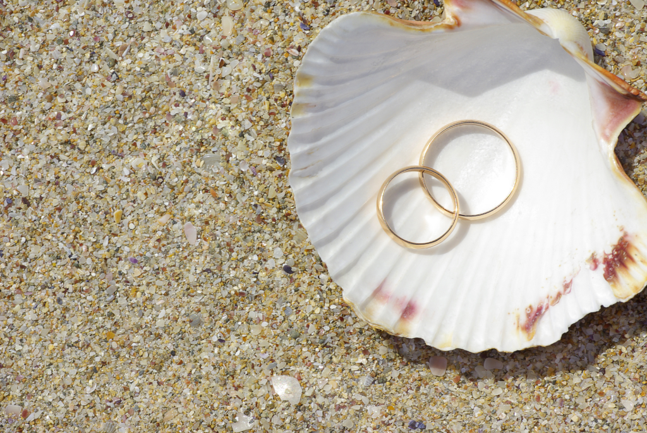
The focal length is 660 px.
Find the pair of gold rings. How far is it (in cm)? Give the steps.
Position in the image: (447, 186)
Edge pixels: (385, 230), (509, 140)
Apparent size = sqrt((509 - 385)^2 + (230 - 140)^2) = 153 px
Physical size: about 3.2 cm
Depth = focal length * physical size / apparent size = 660 * 3.2 / 153 = 13.8 cm
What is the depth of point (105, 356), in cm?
14.3
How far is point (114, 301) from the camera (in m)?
0.142
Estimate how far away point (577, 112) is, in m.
0.133
